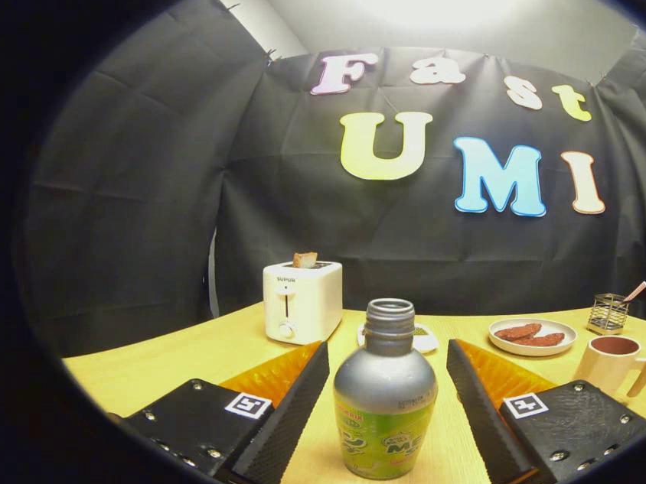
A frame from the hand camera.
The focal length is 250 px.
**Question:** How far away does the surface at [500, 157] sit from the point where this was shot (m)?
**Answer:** 0.617

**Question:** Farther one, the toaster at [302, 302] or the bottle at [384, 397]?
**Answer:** toaster

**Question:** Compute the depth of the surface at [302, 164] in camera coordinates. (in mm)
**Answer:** 783

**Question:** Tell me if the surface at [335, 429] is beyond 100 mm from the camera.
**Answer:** yes

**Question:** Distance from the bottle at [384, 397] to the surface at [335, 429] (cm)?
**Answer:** 15.3

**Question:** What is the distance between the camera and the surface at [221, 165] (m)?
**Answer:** 0.857

